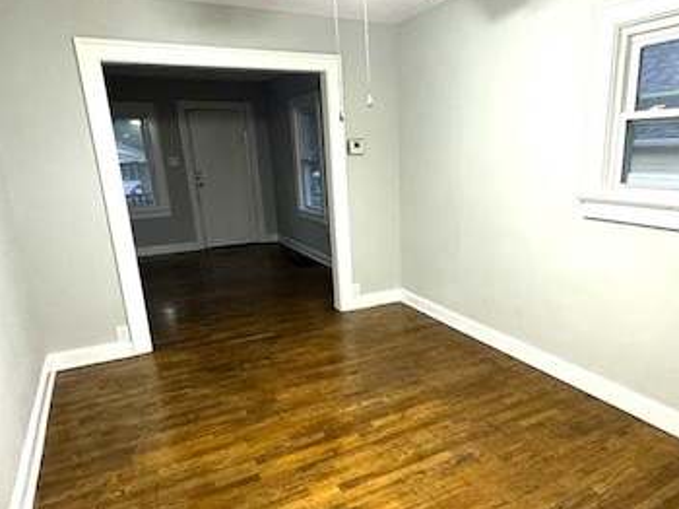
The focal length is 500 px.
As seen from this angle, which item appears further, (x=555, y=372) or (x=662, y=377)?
(x=555, y=372)

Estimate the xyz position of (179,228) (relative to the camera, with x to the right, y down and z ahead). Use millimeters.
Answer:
(-2083, -308, 7337)

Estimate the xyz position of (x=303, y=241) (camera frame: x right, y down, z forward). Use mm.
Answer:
(-402, -131, 6815)

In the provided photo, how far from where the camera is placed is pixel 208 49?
3639 mm

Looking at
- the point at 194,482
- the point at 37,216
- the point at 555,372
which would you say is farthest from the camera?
the point at 37,216

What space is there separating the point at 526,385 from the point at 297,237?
15.1 ft

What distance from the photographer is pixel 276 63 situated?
150 inches

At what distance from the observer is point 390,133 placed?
4266mm

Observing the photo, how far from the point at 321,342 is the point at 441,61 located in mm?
2190

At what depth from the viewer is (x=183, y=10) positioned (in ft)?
11.7

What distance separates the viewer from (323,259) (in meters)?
6.27

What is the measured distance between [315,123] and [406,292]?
8.59 ft

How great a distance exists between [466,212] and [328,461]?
204 centimetres

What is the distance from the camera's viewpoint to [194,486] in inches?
86.5

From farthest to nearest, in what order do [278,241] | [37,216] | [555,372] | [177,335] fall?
[278,241] → [177,335] → [37,216] → [555,372]

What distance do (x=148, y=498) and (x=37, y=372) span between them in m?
1.41

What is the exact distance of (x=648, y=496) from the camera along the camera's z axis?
1803mm

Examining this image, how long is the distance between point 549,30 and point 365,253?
227 centimetres

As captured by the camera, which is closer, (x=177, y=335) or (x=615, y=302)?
(x=615, y=302)

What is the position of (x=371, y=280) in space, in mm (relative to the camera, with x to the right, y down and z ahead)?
(321, 250, 4467)

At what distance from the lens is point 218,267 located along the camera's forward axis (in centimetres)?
633

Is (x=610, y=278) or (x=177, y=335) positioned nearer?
(x=610, y=278)

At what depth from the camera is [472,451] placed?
7.30 feet
